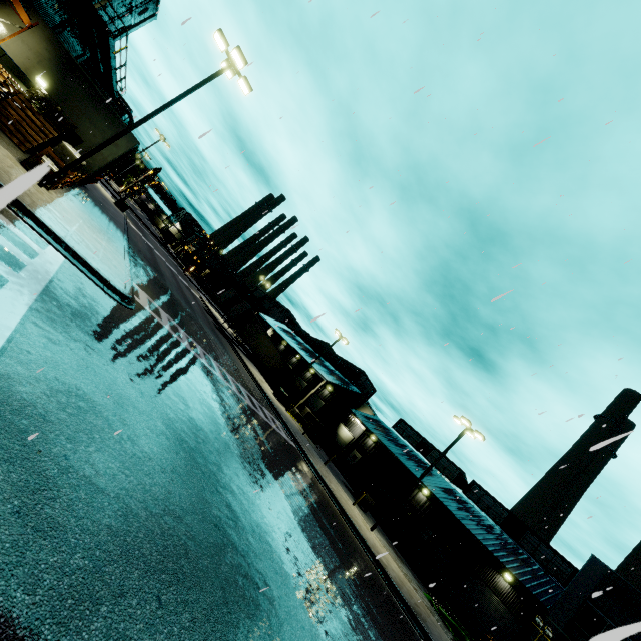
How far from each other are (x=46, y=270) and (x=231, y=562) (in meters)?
8.12

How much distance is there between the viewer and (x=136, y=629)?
339 cm

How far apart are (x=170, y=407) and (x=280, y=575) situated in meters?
4.77

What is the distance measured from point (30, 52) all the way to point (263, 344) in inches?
1204

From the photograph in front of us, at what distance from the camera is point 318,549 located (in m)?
10.4

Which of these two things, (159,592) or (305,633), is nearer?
(159,592)

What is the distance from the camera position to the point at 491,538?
27.3 meters

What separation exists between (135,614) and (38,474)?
6.29ft

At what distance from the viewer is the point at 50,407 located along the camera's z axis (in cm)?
471

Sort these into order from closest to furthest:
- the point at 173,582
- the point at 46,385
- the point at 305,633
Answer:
1. the point at 173,582
2. the point at 46,385
3. the point at 305,633

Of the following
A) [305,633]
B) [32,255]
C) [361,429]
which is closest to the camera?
[305,633]

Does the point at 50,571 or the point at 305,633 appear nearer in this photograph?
the point at 50,571

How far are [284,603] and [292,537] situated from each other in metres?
3.03

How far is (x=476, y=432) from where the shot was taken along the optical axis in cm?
2219

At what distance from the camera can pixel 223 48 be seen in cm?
1412

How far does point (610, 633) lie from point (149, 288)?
21.1m

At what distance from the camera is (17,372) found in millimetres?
4660

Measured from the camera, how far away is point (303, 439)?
27.4 m

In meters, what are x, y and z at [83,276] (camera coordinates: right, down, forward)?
(-7.59, -1.40, 10.27)

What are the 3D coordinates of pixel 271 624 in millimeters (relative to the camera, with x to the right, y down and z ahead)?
(-821, 5135, 5414)

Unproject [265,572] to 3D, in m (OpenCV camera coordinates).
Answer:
(-1.11, 5.10, 6.49)

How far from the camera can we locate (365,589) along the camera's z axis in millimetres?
11492

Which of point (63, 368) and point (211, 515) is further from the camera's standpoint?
point (211, 515)
